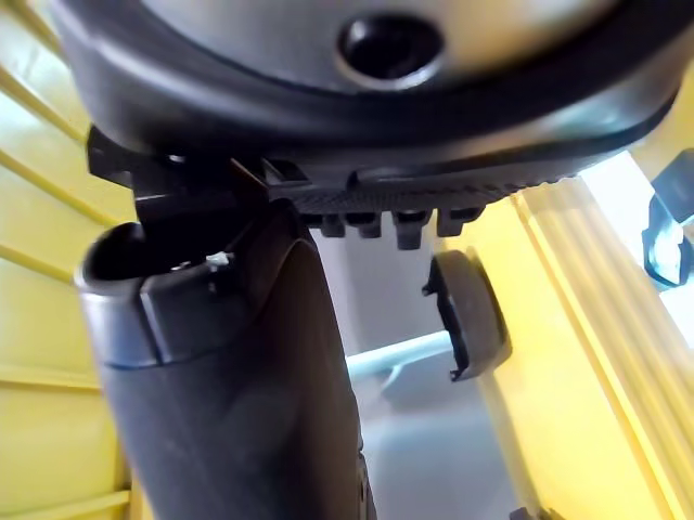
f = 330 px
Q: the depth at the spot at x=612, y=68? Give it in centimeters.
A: roughly 5.1 cm
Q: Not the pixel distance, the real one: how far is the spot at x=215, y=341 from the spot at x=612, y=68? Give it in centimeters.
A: roughly 7.4 cm
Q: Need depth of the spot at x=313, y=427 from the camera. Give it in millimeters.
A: roughly 63 mm
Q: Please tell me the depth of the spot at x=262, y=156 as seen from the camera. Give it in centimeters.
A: roughly 6.2 cm
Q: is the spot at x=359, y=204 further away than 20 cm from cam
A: no
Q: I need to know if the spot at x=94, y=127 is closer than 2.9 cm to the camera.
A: no
